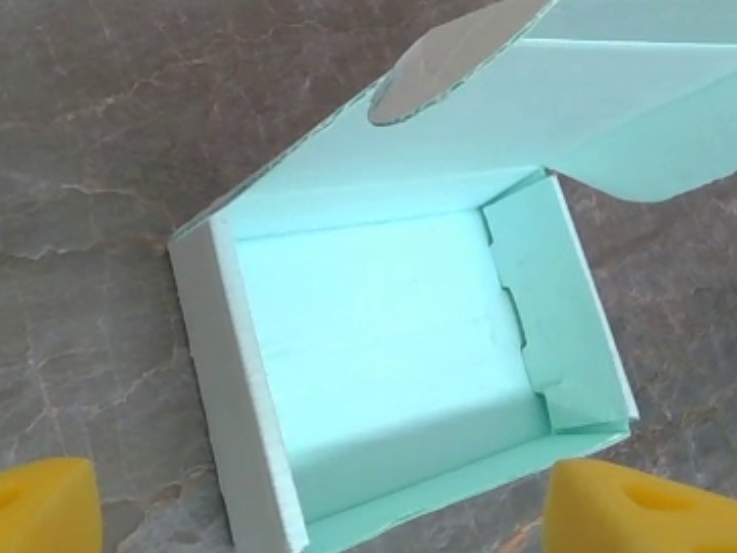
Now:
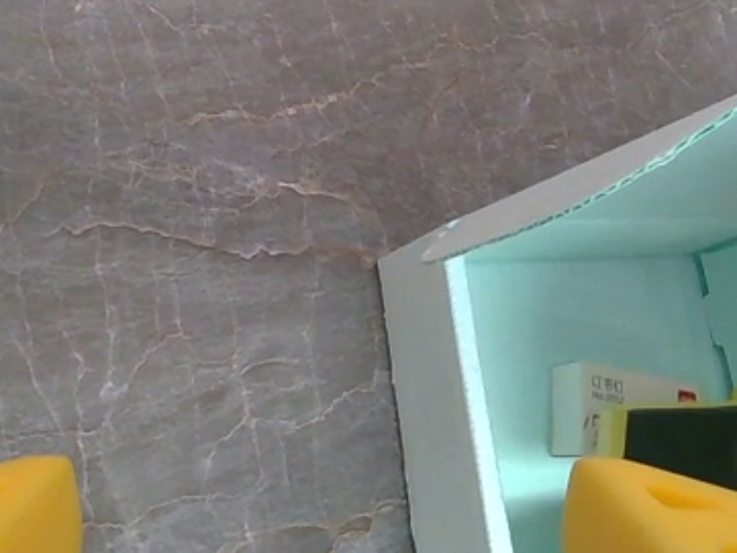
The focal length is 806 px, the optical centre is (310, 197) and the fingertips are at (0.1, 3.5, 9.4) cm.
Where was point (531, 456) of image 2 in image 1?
[331, 404]
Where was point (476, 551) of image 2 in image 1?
[264, 492]
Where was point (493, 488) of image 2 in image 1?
[273, 432]
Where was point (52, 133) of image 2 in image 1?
out of view
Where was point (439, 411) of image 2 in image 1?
[225, 374]
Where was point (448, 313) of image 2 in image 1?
[219, 283]
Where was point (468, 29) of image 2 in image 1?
[243, 23]
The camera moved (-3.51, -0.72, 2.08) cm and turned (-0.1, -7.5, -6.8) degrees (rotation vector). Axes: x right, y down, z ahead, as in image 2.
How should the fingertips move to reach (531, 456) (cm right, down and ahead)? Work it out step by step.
Match in image 1: (331, 404)
Lens distortion: small
Without the rotation = (331, 404) rotated by (0.1, 7.5, 6.8) degrees = (412, 412)
Parallax in x = 412 - 531 = -119 px
Pixels from centre = 412 - 310 = 102 px
Depth = (focal length * move right - pixels from centre * move ahead) / parallax = (806 * (-3.51) - 102 * 2.08) / (-119) = (-2829.06 - 212.16) / (-119) = -3041.22 / (-119) = 25.6 cm
Right of the camera = (x - centre x) * depth / focal length = (531 - 310) * 25.6 / 806 = 7.0 cm
Down from the camera = (y - centre y) * depth / focal length = (456 - 197) * 25.6 / 806 = 8.2 cm
Offset = (right, down, depth) - fingertips = (7.0, 8.2, 25.6) - (0.1, 3.5, 9.4) = (6.9, 4.7, 16.2) cm
Would the fingertips close on that exact spot? no
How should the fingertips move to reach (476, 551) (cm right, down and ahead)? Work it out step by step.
Match in image 1: (264, 492)
Lens distortion: small
Without the rotation = (264, 492) rotated by (0.1, 7.5, 6.8) degrees = (335, 489)
Parallax in x = 335 - 476 = -141 px
Pixels from centre = 335 - 310 = 25 px
Depth = (focal length * move right - pixels from centre * move ahead) / parallax = (806 * (-3.51) - 25 * 2.08) / (-141) = (-2829.06 - 52) / (-141) = -2881.06 / (-141) = 20.4 cm
Right of the camera = (x - centre x) * depth / focal length = (476 - 310) * 20.4 / 806 = 4.2 cm
Down from the camera = (y - centre y) * depth / focal length = (551 - 197) * 20.4 / 806 = 9.0 cm
Offset = (right, down, depth) - fingertips = (4.2, 9.0, 20.4) - (0.1, 3.5, 9.4) = (4.1, 5.5, 11.0) cm
Would the fingertips close on that exact spot? no
